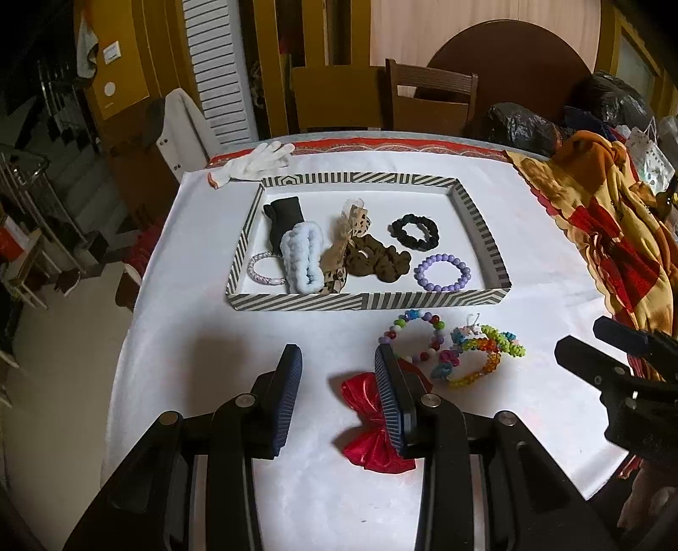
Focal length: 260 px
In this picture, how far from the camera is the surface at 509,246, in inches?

14in

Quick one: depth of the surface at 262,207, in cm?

39cm

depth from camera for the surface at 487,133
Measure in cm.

76cm

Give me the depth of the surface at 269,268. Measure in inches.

13in

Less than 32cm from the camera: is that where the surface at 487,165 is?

no

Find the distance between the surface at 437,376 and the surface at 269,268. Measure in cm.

24cm

